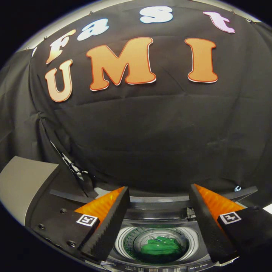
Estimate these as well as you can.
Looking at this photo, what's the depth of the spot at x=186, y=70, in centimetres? Roughly 49.6 cm.
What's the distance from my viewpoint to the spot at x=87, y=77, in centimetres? Roughly 59.9 cm.
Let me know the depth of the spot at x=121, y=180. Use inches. Roughly 40.3 in.
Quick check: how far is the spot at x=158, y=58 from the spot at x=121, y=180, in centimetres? Roughly 108.2 cm.
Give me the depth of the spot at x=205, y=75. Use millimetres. Roughly 483 mm.
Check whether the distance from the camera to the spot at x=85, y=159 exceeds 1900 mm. No.
